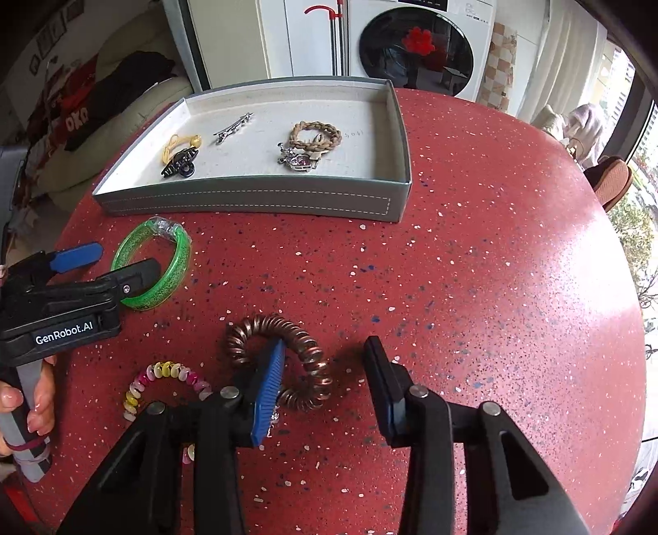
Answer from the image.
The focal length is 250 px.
(1) need distance the surface at [288, 152] to the surface at [167, 238]
Solution: 117 millimetres
(2) How much extra depth does the surface at [393, 111] have over the surface at [314, 359]?
Solution: 84 millimetres
(3) how far away is the surface at [314, 359] from the surface at [182, 416]
Solution: 65 millimetres
(4) How far from the camera would you say the surface at [182, 416] is?
Solution: 68 millimetres
(5) The surface at [167, 238] vs the surface at [365, 441], which is nearer the lens?
Solution: the surface at [365, 441]
(6) Which of the surface at [476, 356] and the surface at [288, 152] is the camera farther from?
Solution: the surface at [288, 152]
